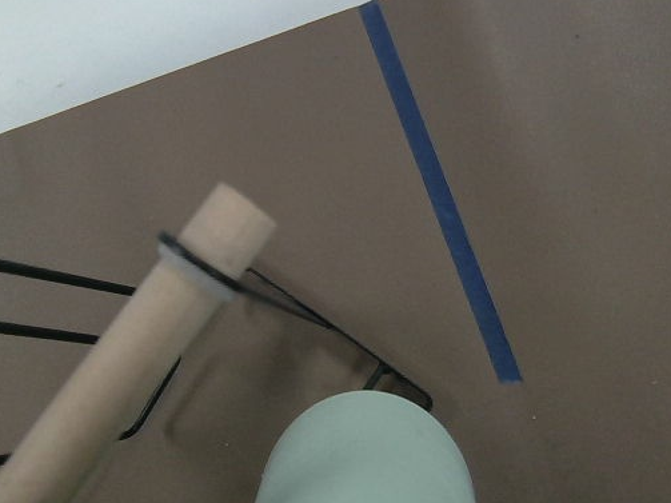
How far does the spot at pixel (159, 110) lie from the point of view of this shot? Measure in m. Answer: 0.312
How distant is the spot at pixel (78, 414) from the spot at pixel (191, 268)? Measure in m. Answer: 0.034
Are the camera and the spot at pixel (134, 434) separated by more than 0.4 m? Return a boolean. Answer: false
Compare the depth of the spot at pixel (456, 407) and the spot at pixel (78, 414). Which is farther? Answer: spot at pixel (456, 407)
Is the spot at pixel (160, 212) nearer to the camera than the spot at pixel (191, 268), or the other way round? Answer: spot at pixel (191, 268)
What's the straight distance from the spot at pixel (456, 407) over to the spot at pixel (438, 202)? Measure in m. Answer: 0.095
